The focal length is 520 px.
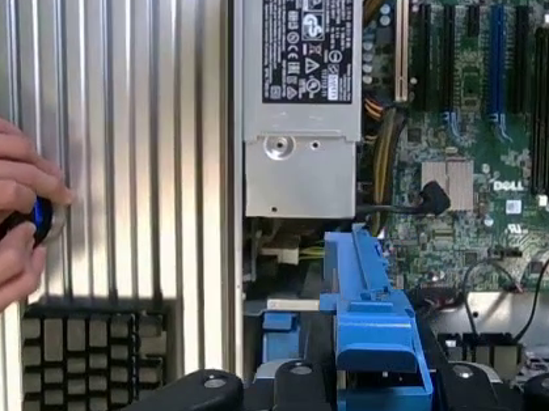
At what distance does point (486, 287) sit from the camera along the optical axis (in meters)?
0.439

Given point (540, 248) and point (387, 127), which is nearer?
point (387, 127)

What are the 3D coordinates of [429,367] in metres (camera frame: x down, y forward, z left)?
(0.036, 0.113, -0.035)

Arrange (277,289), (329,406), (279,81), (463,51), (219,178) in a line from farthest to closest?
(219,178) → (463,51) → (277,289) → (279,81) → (329,406)

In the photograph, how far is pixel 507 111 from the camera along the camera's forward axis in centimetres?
41.8

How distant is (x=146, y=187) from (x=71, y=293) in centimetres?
12.0

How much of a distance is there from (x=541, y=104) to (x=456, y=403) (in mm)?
396

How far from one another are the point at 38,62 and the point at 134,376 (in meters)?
0.289

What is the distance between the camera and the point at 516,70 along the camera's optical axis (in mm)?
412

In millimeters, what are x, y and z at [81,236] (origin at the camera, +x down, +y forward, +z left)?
(28, 487, 173)

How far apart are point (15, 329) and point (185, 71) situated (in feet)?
0.931

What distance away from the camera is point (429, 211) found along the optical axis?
0.370m

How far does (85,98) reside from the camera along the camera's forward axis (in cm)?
47.7

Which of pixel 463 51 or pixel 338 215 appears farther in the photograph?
pixel 463 51

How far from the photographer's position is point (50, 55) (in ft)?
1.547

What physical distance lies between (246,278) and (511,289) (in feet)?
0.823

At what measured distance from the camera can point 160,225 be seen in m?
0.480

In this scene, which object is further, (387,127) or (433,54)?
(433,54)

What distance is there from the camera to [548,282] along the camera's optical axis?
43.5 cm

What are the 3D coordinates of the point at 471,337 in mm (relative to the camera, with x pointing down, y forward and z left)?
(102, 388, -152)

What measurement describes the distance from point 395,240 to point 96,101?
29.1 centimetres

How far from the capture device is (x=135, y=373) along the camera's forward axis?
0.461 metres

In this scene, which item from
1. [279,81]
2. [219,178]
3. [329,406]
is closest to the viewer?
[329,406]
